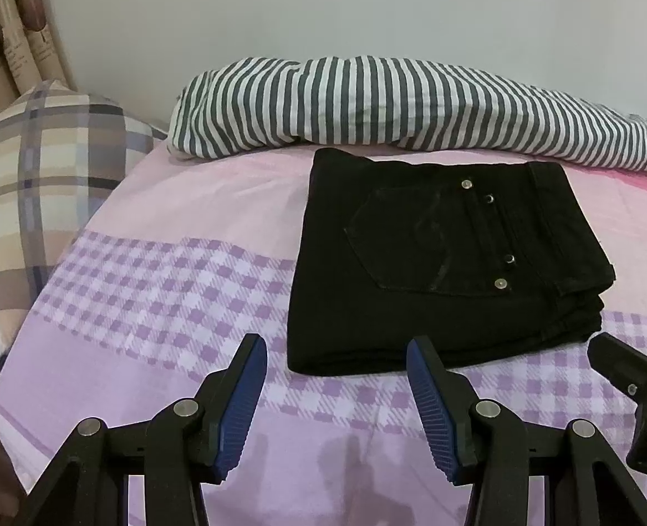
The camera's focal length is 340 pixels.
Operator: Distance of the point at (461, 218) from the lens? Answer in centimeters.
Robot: 28.0 cm.
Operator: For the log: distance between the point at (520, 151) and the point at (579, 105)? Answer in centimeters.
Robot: 14.7 cm.
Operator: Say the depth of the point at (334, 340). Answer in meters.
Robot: 0.226 m.
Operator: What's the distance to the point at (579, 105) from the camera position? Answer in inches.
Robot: 14.4 in.
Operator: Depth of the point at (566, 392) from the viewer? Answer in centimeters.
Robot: 20.1 cm.
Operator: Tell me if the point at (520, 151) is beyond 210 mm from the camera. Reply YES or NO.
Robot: YES.
